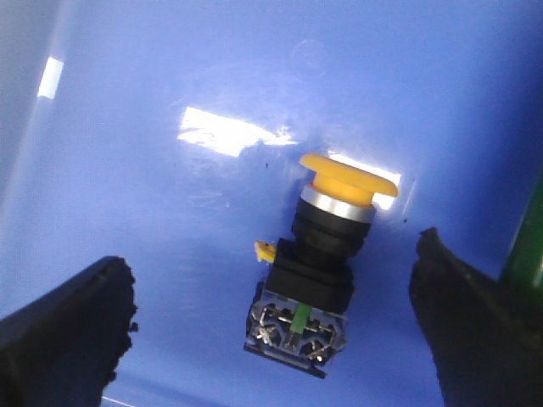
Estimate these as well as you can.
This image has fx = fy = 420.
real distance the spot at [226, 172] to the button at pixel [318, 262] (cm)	5.5
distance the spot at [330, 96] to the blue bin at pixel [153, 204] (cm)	9.0
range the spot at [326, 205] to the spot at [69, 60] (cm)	12.7
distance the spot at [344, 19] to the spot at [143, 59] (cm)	8.6
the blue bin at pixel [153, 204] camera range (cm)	18.5
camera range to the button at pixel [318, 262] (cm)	16.5
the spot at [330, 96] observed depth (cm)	17.6
